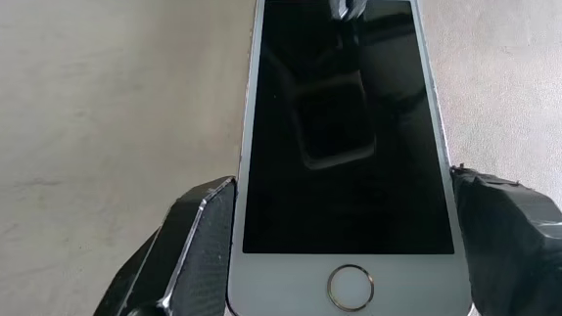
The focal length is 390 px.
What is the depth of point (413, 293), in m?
0.085
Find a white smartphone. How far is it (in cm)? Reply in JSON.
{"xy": [347, 236], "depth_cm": 9.1}
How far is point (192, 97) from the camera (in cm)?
13.1
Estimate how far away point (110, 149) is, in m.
0.121
